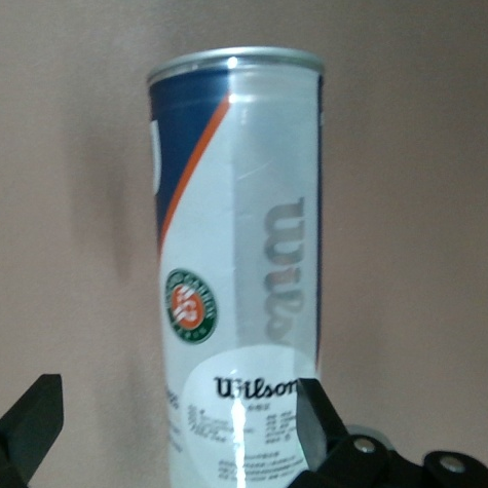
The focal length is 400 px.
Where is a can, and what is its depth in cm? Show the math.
Pixel: (233, 308)
Opposite edges: (159, 269), (320, 269)
Size in pixels = 320 - 159 = 161 px
True size ~ 6.6 cm
Distance = focal length * true size / size in pixels = 400 * 6.6 / 161 = 16.4 cm
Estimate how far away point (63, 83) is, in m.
0.205
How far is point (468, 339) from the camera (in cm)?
22.8
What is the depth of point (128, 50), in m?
0.202
